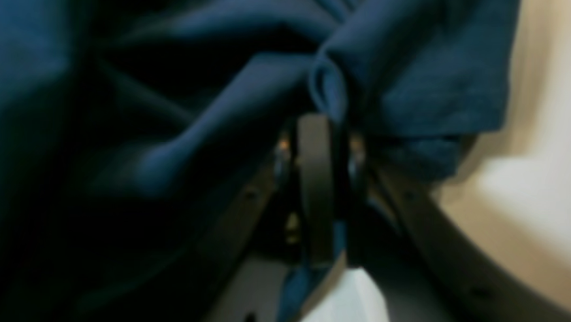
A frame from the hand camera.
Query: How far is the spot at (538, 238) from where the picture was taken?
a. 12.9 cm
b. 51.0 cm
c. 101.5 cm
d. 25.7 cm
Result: a
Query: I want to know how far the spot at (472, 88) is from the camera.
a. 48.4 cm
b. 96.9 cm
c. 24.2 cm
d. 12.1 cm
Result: d
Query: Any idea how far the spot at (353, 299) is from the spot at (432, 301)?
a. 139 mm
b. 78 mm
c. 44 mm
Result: b
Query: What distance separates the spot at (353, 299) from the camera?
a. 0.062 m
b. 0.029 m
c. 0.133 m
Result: c
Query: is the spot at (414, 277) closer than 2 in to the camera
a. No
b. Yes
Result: a
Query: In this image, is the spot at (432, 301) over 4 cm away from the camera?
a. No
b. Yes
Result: b
